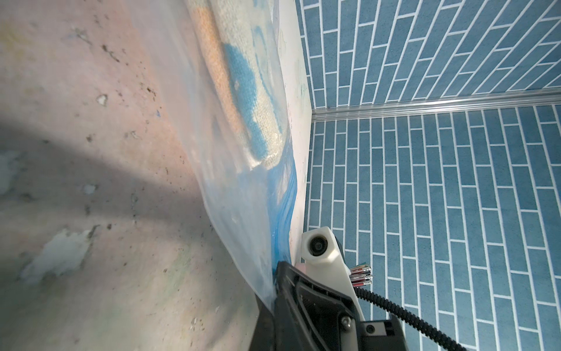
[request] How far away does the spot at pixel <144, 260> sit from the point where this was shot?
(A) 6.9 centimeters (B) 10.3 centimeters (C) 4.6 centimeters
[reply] B
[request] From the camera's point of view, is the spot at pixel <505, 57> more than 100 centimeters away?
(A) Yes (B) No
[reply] B
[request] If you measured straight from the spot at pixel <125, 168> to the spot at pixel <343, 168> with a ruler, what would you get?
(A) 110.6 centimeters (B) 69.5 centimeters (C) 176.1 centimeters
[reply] B
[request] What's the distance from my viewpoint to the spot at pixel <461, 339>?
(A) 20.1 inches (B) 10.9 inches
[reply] A
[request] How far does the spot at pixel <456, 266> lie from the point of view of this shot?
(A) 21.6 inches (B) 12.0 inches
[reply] A
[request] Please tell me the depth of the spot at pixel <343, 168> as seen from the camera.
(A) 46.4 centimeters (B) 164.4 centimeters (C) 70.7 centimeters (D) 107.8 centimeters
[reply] C
